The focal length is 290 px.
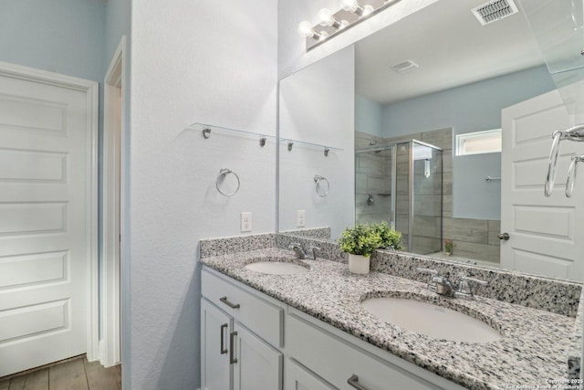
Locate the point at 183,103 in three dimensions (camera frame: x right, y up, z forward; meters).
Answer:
(-0.60, 0.51, 1.62)

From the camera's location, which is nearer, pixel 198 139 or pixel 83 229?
pixel 198 139

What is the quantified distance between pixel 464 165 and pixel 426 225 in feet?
0.96

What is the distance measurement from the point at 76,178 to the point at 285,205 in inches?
60.4

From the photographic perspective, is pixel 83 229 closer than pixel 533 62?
No

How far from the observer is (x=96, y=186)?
2133mm

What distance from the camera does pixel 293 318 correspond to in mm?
1027

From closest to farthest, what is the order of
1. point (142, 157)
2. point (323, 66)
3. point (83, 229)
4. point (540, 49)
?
point (540, 49)
point (142, 157)
point (323, 66)
point (83, 229)

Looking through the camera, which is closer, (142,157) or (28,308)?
(142,157)

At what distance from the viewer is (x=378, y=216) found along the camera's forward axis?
148cm

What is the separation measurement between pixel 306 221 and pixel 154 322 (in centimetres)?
102

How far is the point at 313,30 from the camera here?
5.74 ft

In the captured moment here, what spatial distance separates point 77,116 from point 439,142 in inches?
93.6

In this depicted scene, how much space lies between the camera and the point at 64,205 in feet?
6.80

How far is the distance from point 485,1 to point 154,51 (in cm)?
151

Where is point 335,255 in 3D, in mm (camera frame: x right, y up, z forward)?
(241, -335, 1623)

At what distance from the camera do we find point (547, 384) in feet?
1.82

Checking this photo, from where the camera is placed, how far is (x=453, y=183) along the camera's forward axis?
1.17 m

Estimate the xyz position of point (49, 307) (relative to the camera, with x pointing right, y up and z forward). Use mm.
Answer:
(-1696, -786, 2041)

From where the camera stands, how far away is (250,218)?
1.88m

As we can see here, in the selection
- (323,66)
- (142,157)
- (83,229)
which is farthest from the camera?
(83,229)

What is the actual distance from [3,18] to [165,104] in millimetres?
1346

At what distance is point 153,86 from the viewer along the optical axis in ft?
4.98
